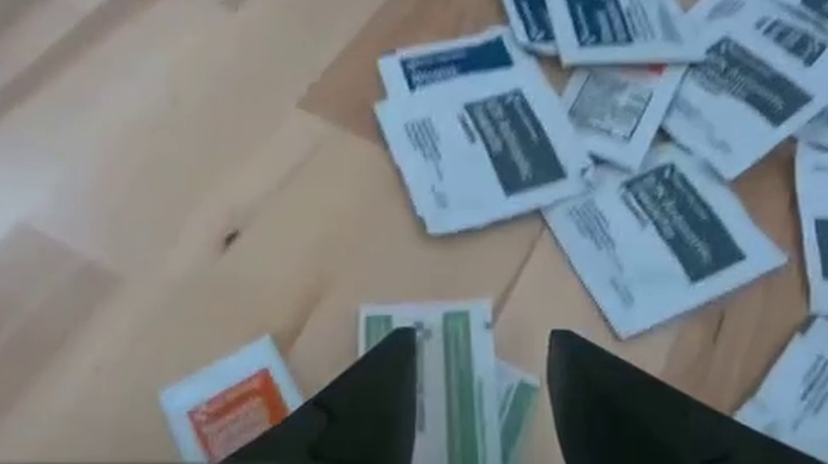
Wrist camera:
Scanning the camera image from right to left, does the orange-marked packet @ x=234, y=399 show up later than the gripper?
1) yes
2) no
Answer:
1
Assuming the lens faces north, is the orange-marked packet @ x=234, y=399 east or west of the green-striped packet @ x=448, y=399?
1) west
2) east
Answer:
1
